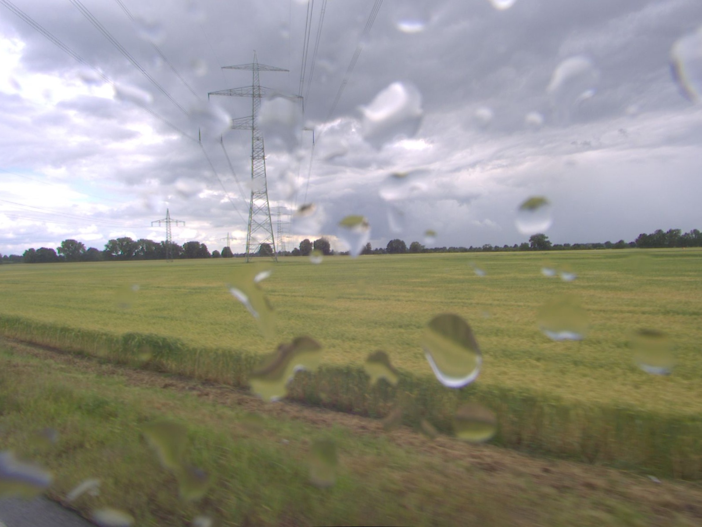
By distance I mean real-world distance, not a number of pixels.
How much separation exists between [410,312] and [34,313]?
1285 cm

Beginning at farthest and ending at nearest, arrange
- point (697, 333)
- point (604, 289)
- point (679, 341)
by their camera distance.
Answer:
point (604, 289) > point (697, 333) > point (679, 341)

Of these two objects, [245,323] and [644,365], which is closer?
[644,365]

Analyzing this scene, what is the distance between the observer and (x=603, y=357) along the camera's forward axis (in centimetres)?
812

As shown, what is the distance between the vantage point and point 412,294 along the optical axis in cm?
2309

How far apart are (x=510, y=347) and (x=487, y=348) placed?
487 millimetres

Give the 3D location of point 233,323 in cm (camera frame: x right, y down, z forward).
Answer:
(-351, 172, 1294)

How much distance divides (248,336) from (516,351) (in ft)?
19.9

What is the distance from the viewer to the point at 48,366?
7.80 metres

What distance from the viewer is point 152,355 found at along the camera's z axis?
9.52 metres

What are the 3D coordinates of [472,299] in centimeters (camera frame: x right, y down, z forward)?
(575, 163, 2021)

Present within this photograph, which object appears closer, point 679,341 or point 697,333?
point 679,341

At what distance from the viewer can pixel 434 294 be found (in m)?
23.0

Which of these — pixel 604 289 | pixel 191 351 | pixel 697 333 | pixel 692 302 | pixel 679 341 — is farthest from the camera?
pixel 604 289

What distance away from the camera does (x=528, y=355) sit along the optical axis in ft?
26.9

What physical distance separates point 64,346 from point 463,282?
91.1 feet

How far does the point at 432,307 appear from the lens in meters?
17.5

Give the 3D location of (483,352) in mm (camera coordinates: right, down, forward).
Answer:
(2642, 1704, 8489)

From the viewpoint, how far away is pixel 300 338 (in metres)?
10.3

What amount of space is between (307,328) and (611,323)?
871 cm

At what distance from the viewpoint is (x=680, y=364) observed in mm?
7379

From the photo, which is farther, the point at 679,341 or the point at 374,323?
the point at 374,323

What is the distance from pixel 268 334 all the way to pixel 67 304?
555 inches
